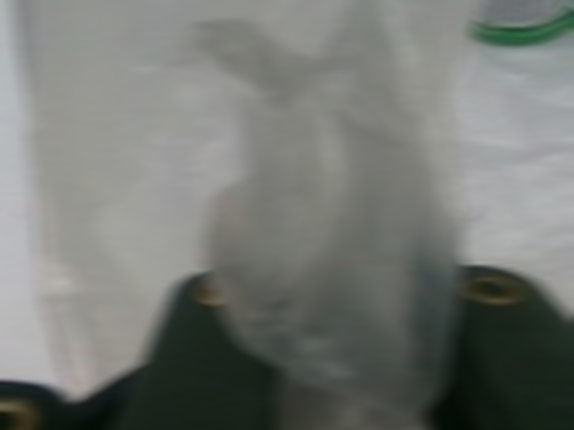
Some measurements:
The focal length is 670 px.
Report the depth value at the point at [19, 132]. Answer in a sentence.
It's roughly 24.9 cm from the lens.
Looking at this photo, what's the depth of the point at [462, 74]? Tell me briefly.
19.9 cm or so.
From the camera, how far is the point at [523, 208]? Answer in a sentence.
I'd say 17.0 cm.
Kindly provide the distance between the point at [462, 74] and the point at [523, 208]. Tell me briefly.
roughly 5.0 cm
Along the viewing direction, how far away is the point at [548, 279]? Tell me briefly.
15.9 cm.
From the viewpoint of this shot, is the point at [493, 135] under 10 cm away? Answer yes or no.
no
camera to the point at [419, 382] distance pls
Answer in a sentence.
The depth is 7.1 cm.
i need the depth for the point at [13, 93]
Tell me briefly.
26.4 cm or so.
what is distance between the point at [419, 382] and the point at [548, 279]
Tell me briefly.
Around 10.0 cm.
